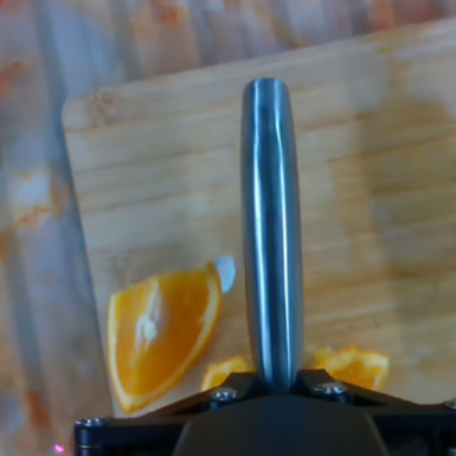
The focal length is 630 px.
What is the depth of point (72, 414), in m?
0.316
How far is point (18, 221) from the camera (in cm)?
32.1
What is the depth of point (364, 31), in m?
0.323
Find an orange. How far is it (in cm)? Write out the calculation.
Position in the image: (164, 334)
Edge pixels: (107, 353), (216, 326)
Size in pixels = sqrt((216 - 107)**2 + (353 - 326)**2) = 112 px
Physical size ~ 4.9 cm
Depth = focal length * physical size / size in pixels = 630 * 4.9 / 112 = 27.6 cm
